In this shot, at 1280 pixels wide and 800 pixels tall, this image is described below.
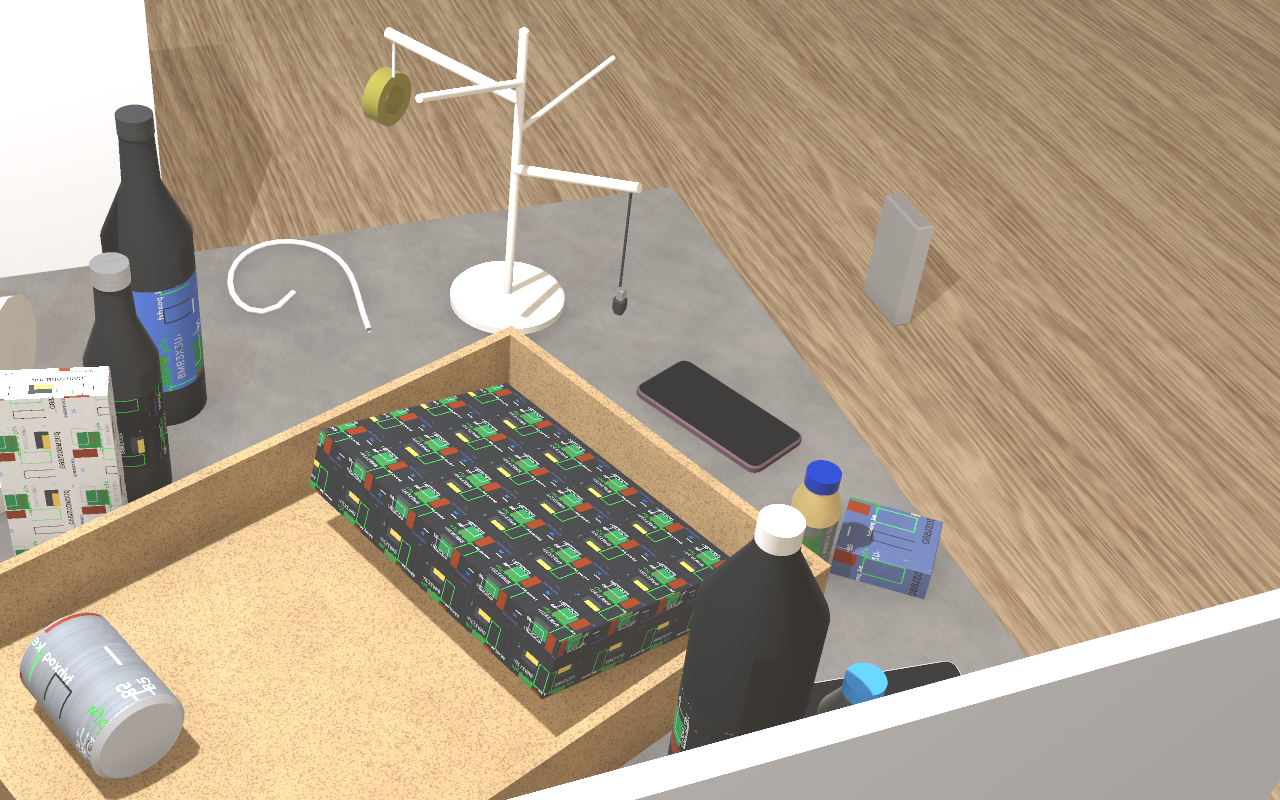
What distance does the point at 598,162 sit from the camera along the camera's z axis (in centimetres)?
350.1

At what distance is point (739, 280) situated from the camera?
1745 mm

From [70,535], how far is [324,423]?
23.3 cm

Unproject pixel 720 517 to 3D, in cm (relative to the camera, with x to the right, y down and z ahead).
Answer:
(6.9, 10.0, 137.8)

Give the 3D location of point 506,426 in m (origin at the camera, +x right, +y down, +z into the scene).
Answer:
(-0.117, 0.023, 1.413)

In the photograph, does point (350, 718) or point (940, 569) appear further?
point (940, 569)

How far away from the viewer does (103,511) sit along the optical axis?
1.31 m

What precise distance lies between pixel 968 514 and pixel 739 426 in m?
1.30

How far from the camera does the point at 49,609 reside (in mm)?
1269

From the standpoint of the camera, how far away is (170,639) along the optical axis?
127.4 centimetres

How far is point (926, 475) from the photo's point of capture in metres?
2.81

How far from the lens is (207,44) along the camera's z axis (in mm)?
3726

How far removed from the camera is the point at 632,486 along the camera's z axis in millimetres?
1385

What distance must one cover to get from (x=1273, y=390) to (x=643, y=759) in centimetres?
225.2

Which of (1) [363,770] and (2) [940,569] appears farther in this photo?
(2) [940,569]

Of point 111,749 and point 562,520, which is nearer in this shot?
point 111,749

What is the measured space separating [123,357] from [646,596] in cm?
46.2
